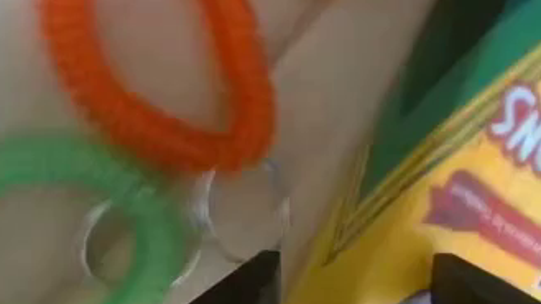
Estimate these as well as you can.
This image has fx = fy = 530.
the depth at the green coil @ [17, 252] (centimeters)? Estimated at 10.4 cm.
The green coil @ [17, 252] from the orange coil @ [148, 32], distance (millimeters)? Best guess: 49 mm.
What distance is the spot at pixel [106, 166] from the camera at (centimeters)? Approximately 10.5 cm.
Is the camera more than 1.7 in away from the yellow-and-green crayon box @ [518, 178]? Yep.
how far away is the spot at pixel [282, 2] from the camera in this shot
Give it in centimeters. I'd estimate 11.4 cm.
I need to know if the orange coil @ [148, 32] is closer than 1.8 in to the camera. Nope.
